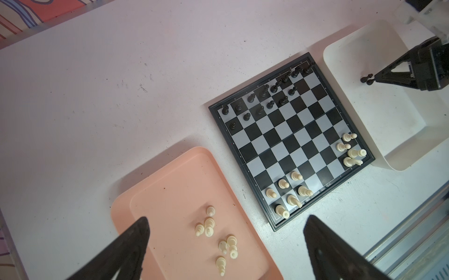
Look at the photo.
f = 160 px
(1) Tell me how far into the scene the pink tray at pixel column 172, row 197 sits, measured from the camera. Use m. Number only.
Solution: 0.296
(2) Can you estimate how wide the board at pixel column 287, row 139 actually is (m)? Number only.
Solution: 0.246
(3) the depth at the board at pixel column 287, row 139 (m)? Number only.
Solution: 0.309
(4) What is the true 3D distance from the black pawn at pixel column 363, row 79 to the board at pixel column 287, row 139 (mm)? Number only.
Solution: 235
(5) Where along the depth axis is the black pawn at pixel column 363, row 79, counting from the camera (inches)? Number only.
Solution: 14.0
